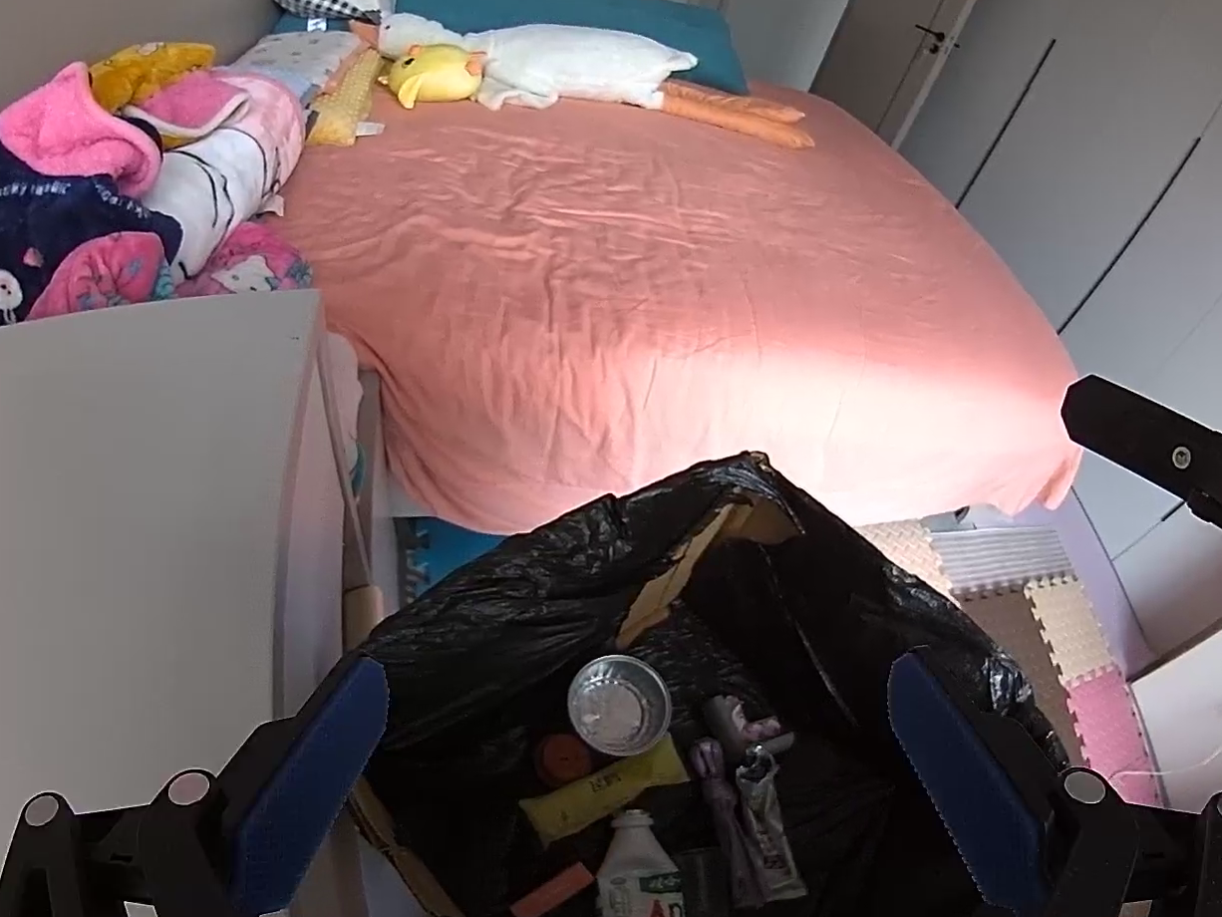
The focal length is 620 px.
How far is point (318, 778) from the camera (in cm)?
7.8
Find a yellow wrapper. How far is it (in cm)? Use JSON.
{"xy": [605, 786], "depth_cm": 42.6}
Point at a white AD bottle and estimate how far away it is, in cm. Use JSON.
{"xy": [640, 911], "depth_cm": 36.9}
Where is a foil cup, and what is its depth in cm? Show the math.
Position in the image: (620, 707)
Edge pixels: (585, 665), (653, 745)
Size in pixels = √((653 − 585)² + (745 − 665)²) = 105 px
Actual size ≈ 8.2 cm
Distance from the camera = focal length × actual size / size in pixels = 620 × 8.2 / 105 = 48.4 cm
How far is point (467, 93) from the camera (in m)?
1.046
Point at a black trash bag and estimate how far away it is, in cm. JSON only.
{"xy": [540, 582], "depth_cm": 33.6}
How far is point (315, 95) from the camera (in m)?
0.831
